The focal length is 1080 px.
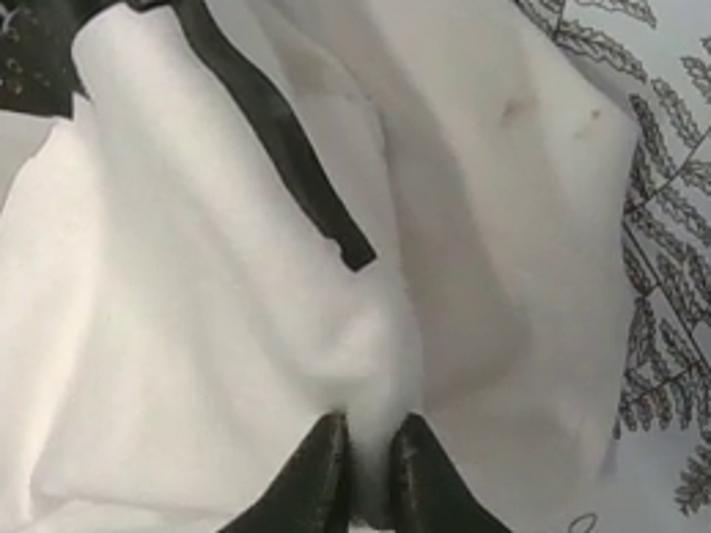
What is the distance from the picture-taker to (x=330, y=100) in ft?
0.579

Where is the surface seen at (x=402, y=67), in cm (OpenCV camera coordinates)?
(0.8, -3.3, 17.9)

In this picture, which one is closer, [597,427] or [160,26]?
[160,26]

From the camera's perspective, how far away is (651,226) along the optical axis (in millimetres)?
164

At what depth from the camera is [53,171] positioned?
18.8 centimetres

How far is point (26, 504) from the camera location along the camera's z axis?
9.02 inches

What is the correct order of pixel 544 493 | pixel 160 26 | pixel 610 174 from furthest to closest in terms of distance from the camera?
pixel 544 493
pixel 610 174
pixel 160 26

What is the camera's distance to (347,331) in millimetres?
141

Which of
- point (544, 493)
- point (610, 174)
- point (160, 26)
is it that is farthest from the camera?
point (544, 493)

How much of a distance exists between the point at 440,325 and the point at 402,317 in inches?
1.69

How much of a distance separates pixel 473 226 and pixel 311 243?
0.047m

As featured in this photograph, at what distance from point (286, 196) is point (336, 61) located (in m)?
0.052

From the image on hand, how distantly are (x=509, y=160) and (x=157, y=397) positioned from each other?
7.3cm

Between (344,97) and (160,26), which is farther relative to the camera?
(344,97)

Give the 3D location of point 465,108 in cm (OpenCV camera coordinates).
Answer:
(1.8, -2.5, 17.3)

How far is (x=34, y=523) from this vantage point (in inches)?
9.14

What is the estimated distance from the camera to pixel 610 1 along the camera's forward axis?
0.523ft

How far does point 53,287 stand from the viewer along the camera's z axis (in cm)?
20.1

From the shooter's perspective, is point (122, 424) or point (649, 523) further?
point (122, 424)

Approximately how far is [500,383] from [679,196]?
43mm

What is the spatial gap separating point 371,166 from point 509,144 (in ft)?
0.075

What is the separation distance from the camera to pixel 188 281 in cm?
16.3

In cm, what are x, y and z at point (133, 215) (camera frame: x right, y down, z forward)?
(-3.6, -0.8, 17.4)
